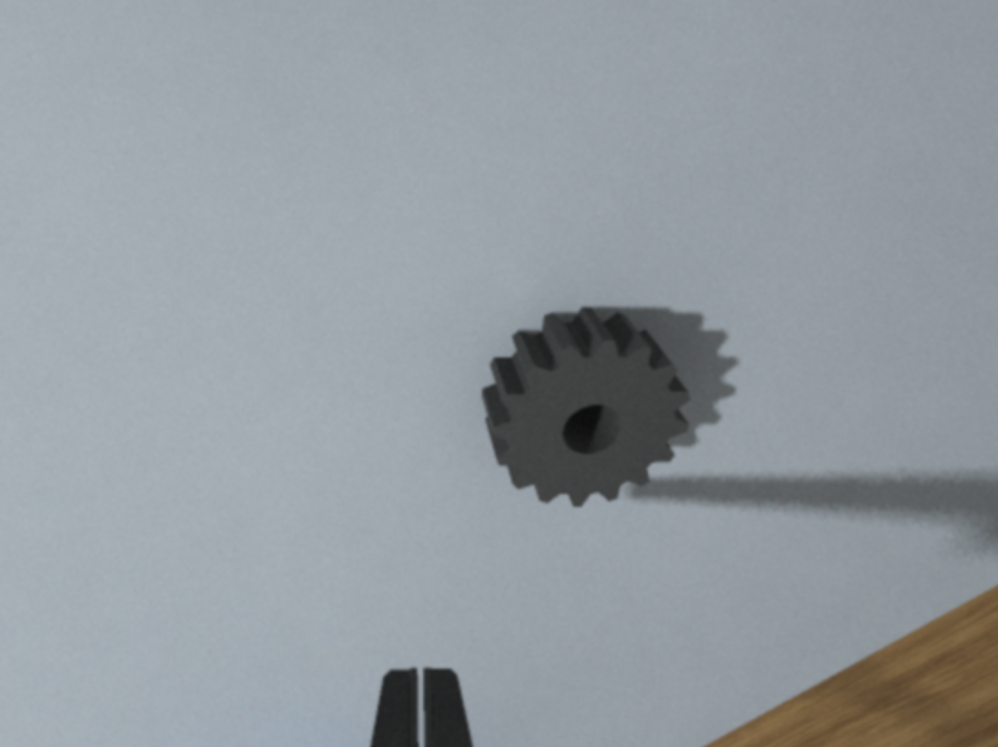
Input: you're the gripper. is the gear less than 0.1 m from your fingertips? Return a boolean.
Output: True
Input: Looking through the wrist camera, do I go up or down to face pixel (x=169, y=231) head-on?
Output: Move the hand up.
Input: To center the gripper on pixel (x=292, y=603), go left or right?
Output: Looks like left.
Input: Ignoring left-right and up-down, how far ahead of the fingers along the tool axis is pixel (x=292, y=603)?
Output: Something like 0.051 m.
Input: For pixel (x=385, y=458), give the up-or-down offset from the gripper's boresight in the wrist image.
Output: Around 0.007 m up, I think.
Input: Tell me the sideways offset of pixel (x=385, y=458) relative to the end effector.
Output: For pixel (x=385, y=458): 0.007 m to the left.
